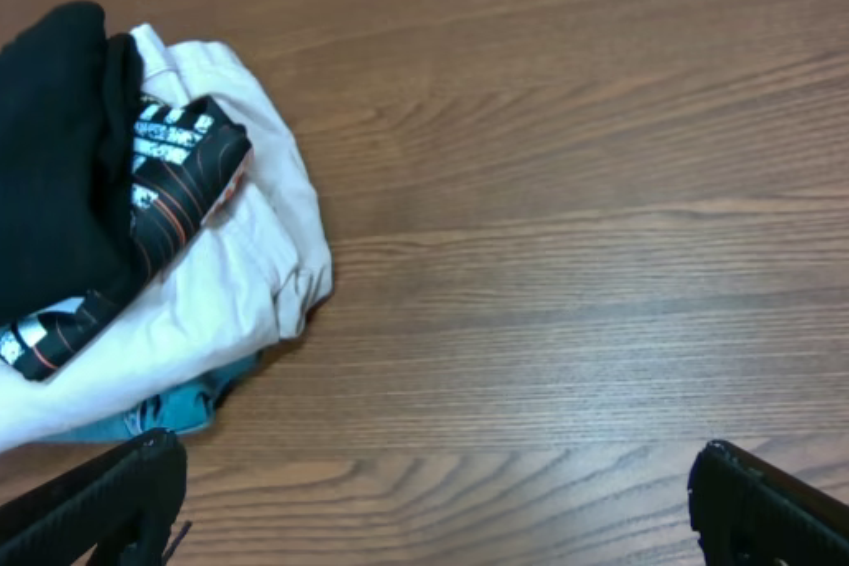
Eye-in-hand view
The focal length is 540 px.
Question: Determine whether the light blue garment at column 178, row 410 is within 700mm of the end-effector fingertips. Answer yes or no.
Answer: Yes

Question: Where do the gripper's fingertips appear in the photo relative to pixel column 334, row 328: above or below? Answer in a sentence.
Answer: The gripper's fingertips appear below pixel column 334, row 328 in the photo.

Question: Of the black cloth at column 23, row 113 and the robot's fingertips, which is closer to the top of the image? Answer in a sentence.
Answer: The black cloth at column 23, row 113 is nearer the top of the image than the robot's fingertips.

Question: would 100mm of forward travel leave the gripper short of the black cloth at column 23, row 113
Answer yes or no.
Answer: Yes

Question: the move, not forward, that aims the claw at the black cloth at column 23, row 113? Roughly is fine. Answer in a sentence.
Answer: To aim the arm at the black cloth at column 23, row 113, jog it 235mm left and 20mm up.

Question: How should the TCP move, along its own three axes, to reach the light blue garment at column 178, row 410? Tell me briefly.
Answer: Shift 161mm left, 148mm down and 184mm forward.

